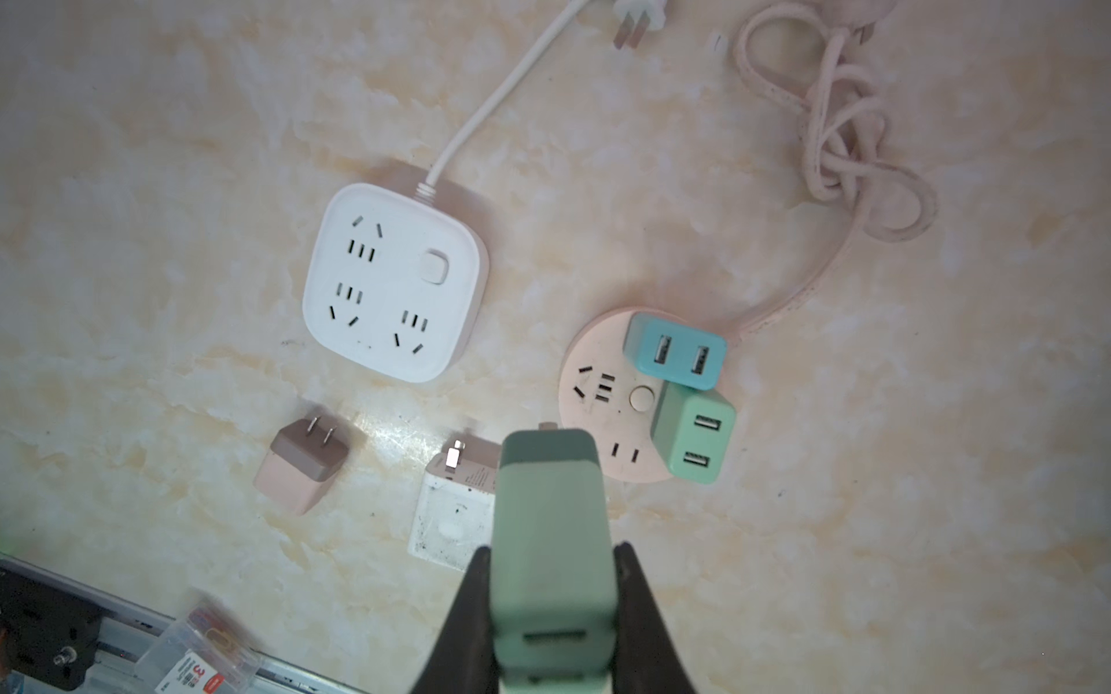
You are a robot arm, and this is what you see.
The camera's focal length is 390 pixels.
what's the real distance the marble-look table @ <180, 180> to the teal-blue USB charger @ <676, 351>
Roughly 333 millimeters
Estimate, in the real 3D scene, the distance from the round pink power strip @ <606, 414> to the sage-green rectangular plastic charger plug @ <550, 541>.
Roughly 157 millimeters
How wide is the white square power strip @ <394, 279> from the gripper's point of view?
Roughly 102 millimeters
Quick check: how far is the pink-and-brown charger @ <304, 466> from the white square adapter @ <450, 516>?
Roughly 101 millimeters
